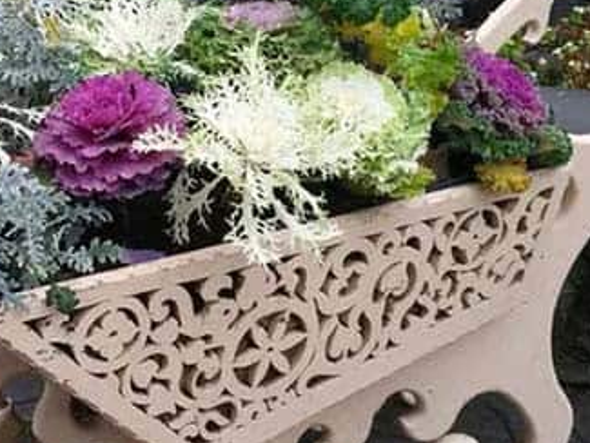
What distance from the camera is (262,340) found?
1771mm

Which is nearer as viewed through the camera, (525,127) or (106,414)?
(106,414)

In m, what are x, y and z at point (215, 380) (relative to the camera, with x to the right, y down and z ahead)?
(-0.11, 0.23, 1.75)

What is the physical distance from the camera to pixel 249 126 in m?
1.63

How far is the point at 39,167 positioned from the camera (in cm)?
165

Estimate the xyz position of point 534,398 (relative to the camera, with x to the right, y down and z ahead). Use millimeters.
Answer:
(446, 328, 2290)

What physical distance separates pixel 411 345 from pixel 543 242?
0.35 metres

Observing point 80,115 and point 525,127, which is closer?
point 80,115

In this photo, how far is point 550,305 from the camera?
87.6 inches

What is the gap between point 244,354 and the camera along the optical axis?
1.77 metres

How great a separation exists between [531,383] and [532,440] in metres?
0.12

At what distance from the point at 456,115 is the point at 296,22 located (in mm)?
295

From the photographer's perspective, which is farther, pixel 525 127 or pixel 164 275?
pixel 525 127

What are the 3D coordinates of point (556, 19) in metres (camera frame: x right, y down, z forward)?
(0.84, -0.65, 3.89)

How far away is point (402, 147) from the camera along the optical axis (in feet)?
5.79

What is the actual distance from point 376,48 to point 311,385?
546 mm

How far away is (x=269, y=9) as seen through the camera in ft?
6.51

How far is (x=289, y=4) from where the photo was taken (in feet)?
6.68

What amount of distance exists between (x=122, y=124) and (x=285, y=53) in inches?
14.3

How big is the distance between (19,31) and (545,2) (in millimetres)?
1199

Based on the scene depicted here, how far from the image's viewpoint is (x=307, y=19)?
1.94 metres
